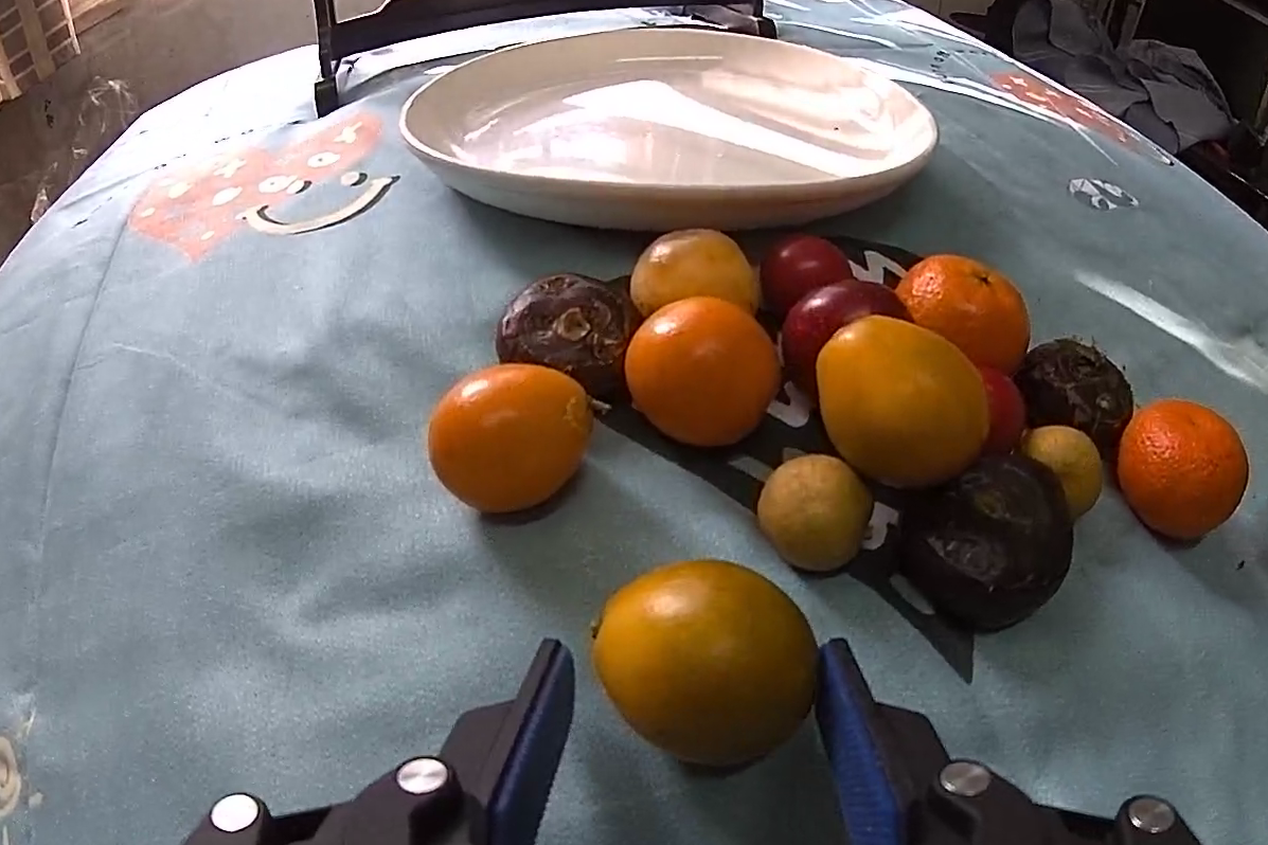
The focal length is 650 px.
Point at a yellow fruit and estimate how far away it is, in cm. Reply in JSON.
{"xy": [704, 654], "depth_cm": 10.2}
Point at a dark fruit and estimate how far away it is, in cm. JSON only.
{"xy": [987, 544], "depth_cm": 13.4}
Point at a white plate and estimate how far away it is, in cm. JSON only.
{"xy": [646, 128], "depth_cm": 29.1}
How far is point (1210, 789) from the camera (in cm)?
11.2
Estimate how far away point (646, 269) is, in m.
0.180
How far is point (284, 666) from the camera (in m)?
0.125
